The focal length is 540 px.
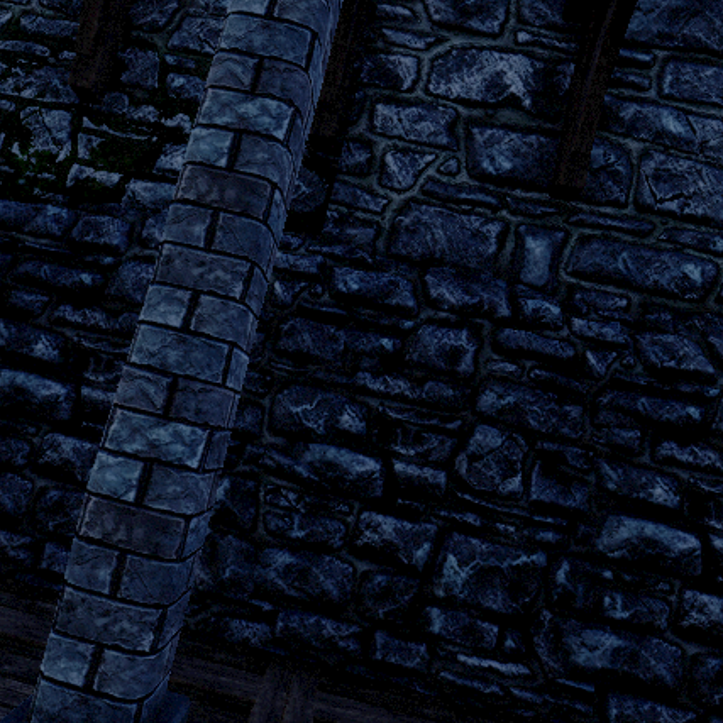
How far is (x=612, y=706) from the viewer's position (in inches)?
138

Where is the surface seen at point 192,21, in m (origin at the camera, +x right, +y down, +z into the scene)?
(-1.54, -3.06, 4.89)

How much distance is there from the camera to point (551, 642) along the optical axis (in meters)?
3.65

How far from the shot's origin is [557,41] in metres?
4.81

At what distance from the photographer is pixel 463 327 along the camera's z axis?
13.5 ft

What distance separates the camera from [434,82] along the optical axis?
186 inches

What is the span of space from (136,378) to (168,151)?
140 inches

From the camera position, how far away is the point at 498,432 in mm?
3866

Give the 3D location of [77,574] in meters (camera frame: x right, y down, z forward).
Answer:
(-0.95, 0.71, 1.74)

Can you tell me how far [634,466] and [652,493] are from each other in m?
0.21

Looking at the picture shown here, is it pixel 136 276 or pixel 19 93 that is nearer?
pixel 136 276

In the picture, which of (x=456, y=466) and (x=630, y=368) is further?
(x=630, y=368)

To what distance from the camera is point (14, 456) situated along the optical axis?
379 centimetres

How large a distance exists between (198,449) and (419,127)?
3.78 m

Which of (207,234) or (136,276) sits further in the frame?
(136,276)

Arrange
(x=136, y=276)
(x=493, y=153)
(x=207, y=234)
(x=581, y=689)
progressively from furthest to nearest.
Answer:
(x=493, y=153) → (x=136, y=276) → (x=581, y=689) → (x=207, y=234)

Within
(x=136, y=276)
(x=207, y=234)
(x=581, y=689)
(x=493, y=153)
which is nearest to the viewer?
(x=207, y=234)

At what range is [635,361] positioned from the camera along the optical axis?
4163 mm

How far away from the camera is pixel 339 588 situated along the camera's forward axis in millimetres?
3593

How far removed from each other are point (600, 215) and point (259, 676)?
4.24 m

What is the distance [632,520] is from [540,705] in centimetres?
136

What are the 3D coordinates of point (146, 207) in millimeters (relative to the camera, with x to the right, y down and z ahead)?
(-1873, -1332, 4629)

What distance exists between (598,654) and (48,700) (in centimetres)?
329
